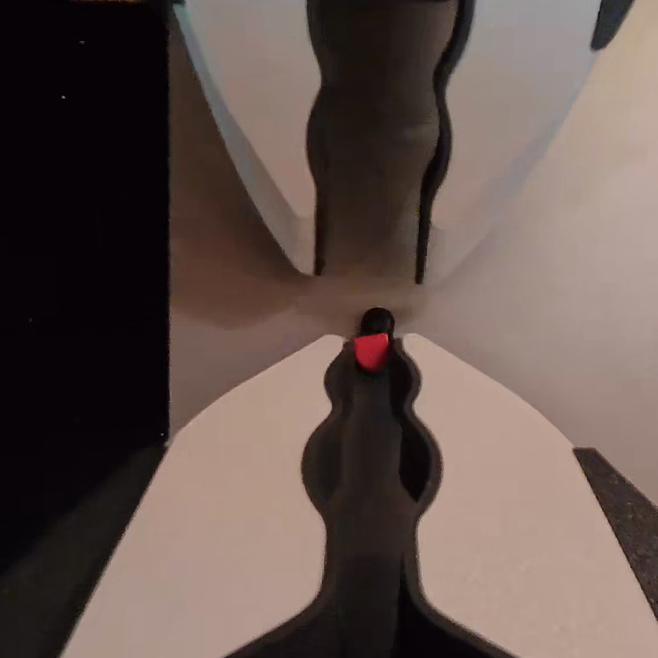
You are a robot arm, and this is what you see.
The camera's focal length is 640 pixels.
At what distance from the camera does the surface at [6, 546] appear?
0.175m

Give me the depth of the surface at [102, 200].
0.195m

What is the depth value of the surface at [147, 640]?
0.067m

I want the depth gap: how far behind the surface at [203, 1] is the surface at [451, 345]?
0.034m

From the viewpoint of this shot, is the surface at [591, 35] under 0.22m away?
yes

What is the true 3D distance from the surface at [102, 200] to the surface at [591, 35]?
0.139m

